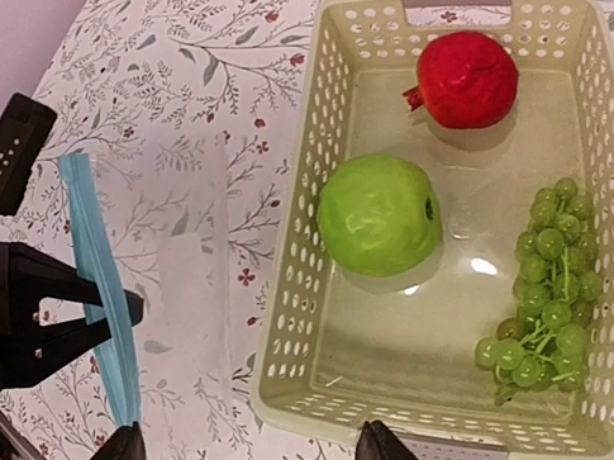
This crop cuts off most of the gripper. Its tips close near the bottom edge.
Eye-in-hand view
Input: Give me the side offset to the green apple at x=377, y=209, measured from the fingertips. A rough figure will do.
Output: Roughly 7 centimetres right for the green apple at x=377, y=209.
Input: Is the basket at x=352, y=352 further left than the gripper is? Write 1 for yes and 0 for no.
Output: 0
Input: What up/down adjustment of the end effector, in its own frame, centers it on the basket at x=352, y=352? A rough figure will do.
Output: The TCP, moving up or down in the gripper's frame to center on the basket at x=352, y=352, needs to go 12 centimetres down.
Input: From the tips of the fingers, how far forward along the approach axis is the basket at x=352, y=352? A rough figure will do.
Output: 16 centimetres forward.
